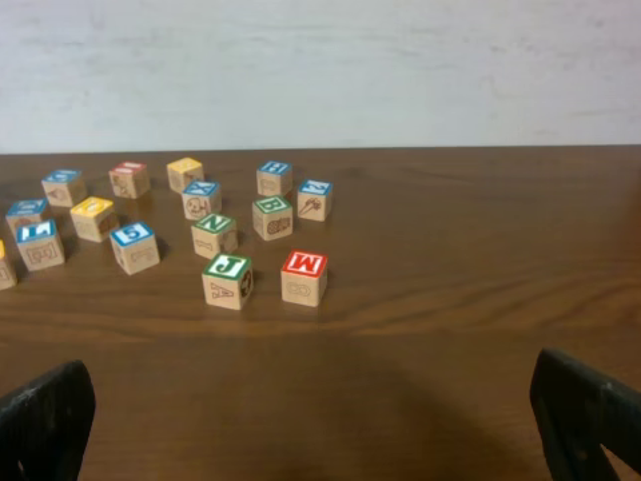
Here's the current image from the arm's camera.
**Question:** How far do I need to slide sideways to line up with the B-sided cube at pixel (x=229, y=274)?
**Answer:** 0.057 m to the left

**Question:** Tell me how far into the scene the B-sided cube at pixel (x=229, y=274) sits, measured from the camera.
**Answer:** 0.327 m

